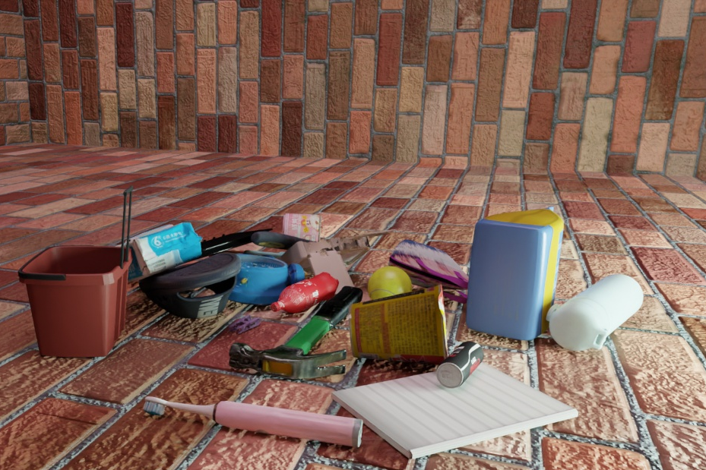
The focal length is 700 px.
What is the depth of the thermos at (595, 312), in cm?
94.8
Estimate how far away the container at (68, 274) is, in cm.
87.6
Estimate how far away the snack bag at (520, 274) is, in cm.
98.5
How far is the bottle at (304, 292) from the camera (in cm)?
103.5
